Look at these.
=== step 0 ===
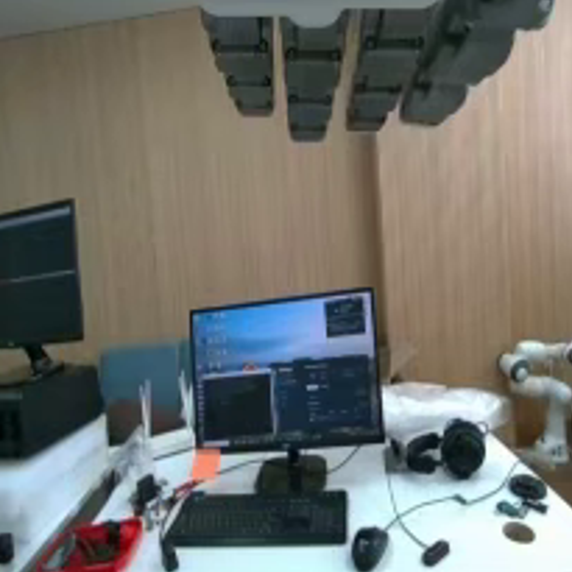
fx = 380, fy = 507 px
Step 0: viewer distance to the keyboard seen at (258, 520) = 37 inches
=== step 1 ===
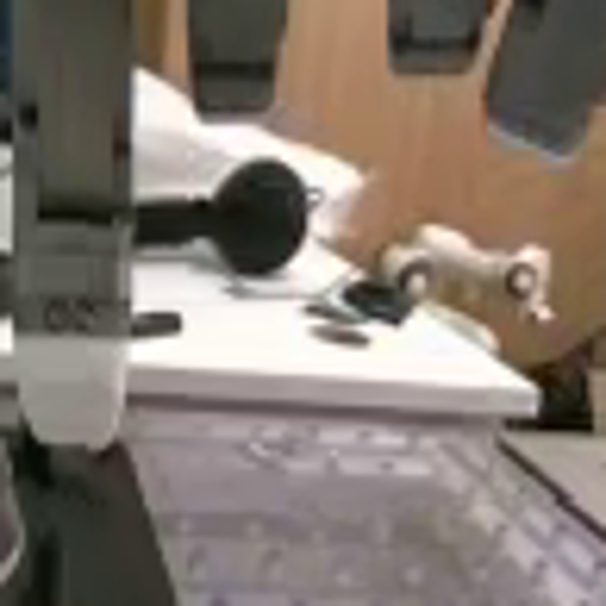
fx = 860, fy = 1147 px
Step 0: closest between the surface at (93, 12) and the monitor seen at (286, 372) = the monitor seen at (286, 372)
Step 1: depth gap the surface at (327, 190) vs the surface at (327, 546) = 33 inches
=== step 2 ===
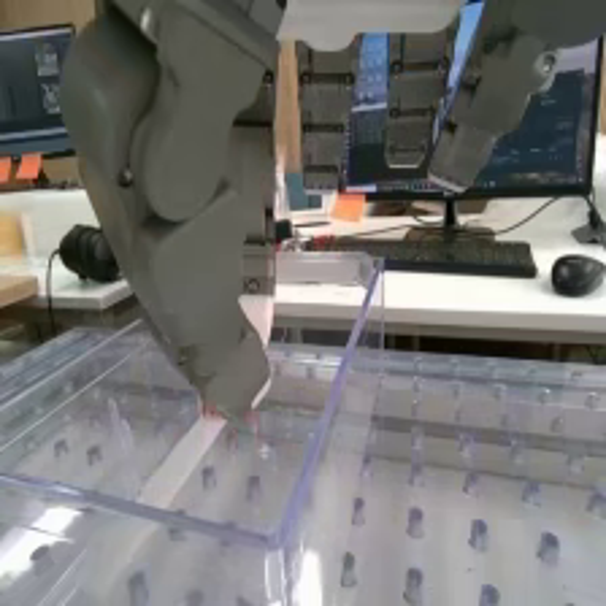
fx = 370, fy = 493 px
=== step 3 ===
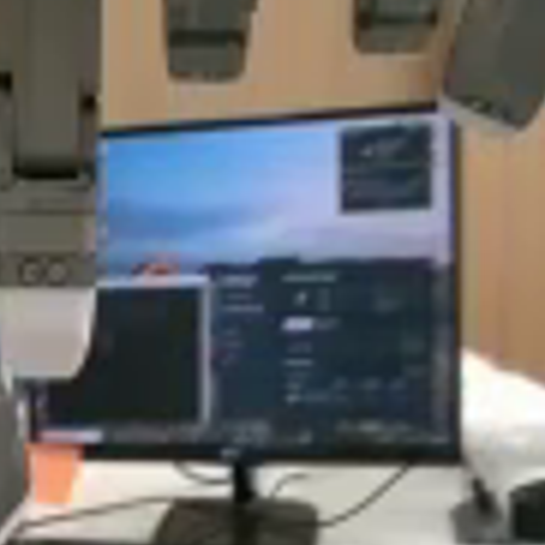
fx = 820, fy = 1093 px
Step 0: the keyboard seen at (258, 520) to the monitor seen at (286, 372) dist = 12 inches
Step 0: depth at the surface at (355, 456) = 46 inches
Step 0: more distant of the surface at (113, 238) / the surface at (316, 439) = the surface at (113, 238)
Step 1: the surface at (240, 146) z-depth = 43 inches
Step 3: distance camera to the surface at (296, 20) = 110 inches
